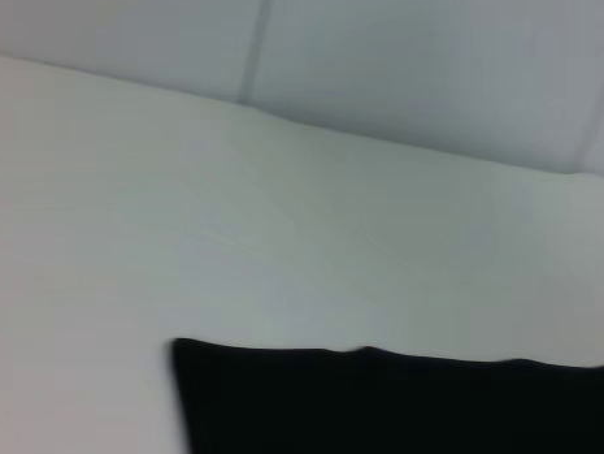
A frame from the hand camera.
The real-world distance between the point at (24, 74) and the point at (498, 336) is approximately 47.3 cm.
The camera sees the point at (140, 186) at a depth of 56.4 cm.
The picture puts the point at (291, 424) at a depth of 37.5 cm.
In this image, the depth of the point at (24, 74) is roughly 70.8 cm.
